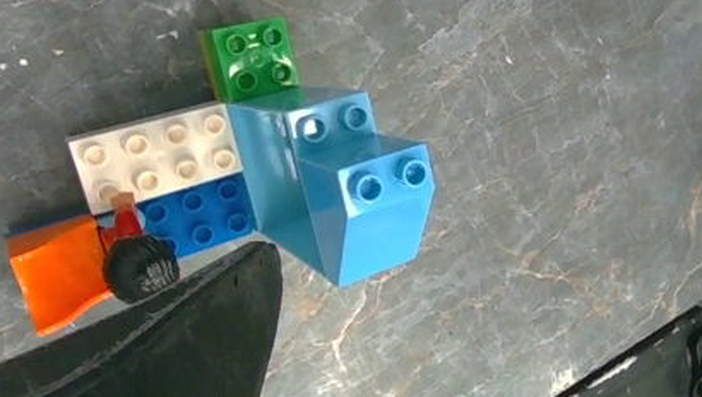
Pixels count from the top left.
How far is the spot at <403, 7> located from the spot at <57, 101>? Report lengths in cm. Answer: 17.1
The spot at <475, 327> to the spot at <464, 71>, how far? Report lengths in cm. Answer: 15.5
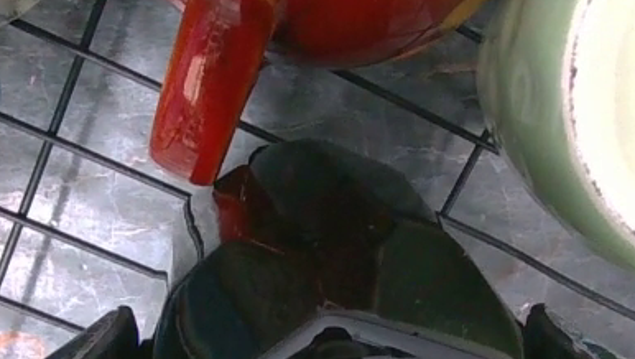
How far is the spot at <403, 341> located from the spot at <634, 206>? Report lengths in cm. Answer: 5.1
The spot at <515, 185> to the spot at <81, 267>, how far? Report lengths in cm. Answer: 14.3
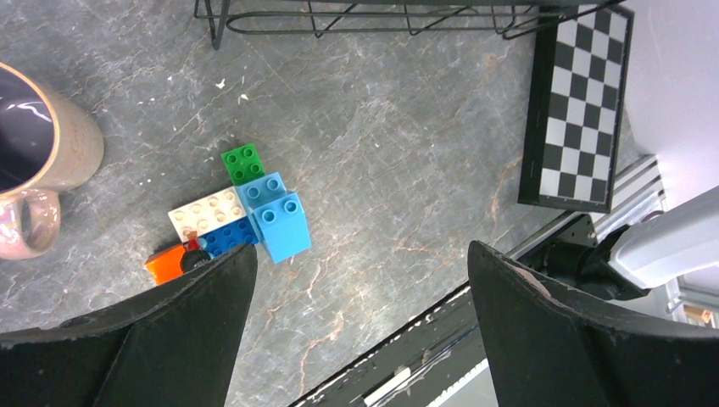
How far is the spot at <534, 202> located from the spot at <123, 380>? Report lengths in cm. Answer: 53.5
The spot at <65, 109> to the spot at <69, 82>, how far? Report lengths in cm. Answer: 9.9
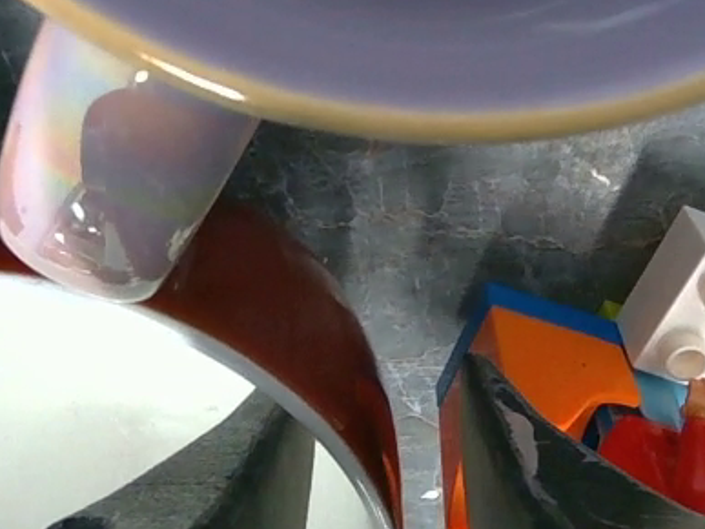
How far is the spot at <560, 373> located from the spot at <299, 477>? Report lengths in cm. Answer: 6.1
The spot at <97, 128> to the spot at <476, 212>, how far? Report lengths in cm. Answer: 12.1
